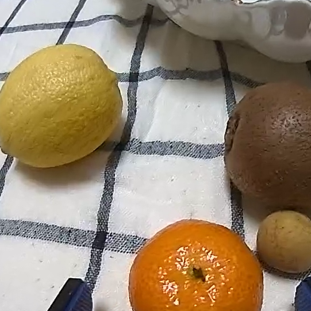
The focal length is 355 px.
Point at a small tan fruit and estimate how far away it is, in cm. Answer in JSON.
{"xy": [288, 242], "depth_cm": 12.9}
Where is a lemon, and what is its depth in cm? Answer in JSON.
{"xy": [58, 106], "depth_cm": 13.3}
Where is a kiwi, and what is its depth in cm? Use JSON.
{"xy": [300, 146], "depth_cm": 12.5}
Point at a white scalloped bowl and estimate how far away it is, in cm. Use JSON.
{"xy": [245, 17], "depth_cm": 14.8}
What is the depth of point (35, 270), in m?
0.145
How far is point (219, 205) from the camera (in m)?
0.161
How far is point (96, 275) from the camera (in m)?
0.144
